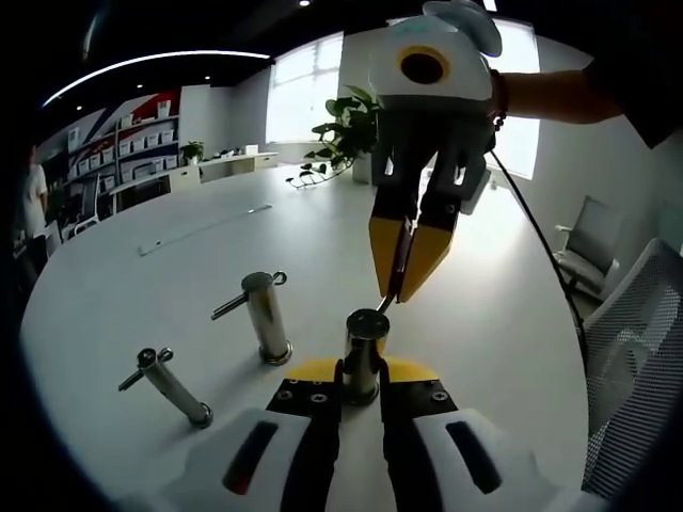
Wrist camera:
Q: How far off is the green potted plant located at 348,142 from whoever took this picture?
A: 63.8 centimetres
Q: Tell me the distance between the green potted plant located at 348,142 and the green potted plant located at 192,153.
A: 299.0 centimetres
